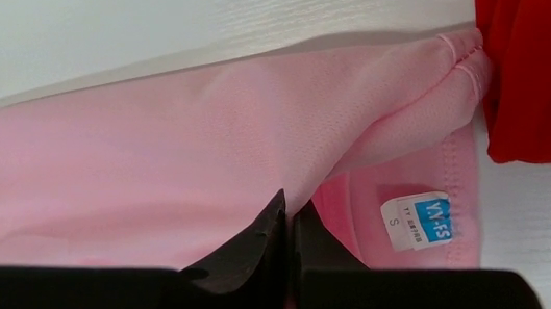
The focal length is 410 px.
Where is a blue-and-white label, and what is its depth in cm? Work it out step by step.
Pixel: (417, 219)
Edges: (386, 227), (450, 216)
Size in pixels = √((450 - 386)² + (227 - 216)²) = 65 px
True size ≈ 2.7 cm
Depth = focal length × true size / size in pixels = 410 × 2.7 / 65 = 17.0 cm
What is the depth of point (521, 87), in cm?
11.8
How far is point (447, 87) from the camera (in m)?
0.14
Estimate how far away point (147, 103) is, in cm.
21.7
